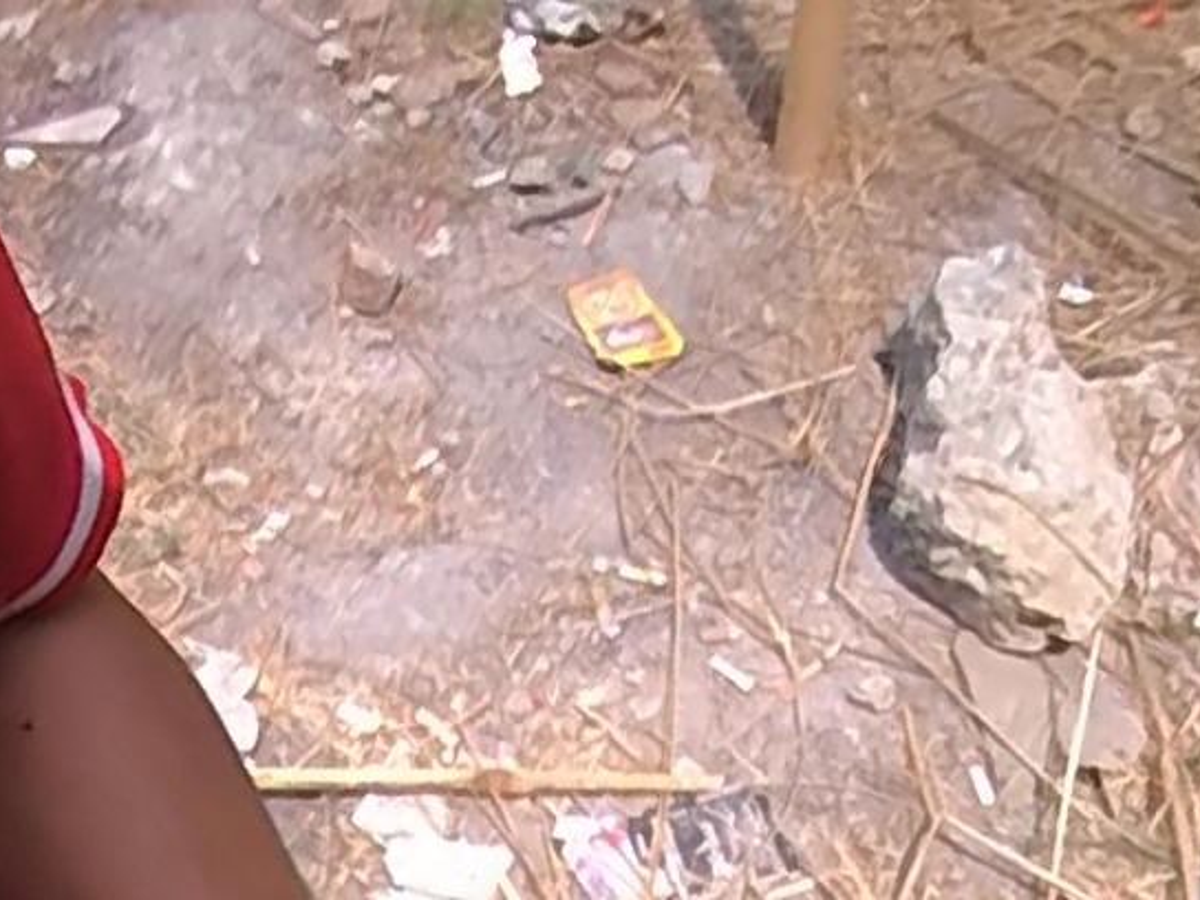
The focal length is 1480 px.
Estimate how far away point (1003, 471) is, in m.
0.995
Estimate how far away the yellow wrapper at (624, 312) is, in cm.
117.7
